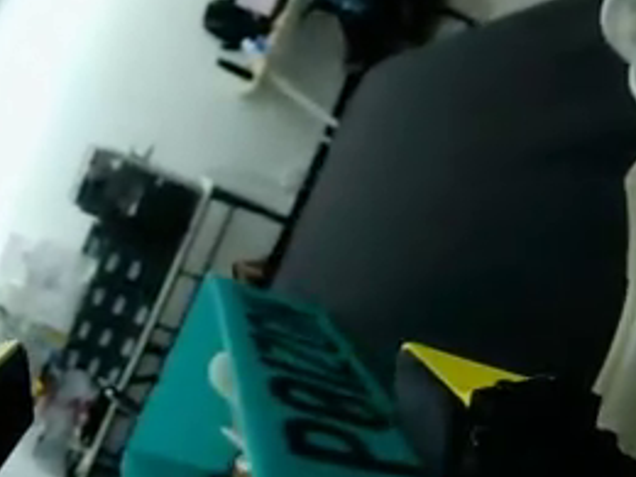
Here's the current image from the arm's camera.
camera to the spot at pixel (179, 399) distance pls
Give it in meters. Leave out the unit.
0.63

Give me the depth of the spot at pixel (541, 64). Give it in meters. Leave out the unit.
0.41

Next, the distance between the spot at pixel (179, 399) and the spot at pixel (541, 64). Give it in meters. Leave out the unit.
0.56

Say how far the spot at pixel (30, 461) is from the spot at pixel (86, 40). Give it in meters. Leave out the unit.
2.96

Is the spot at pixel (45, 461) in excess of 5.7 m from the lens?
No.

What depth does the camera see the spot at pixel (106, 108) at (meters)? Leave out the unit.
2.85

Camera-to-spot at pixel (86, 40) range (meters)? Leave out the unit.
2.75

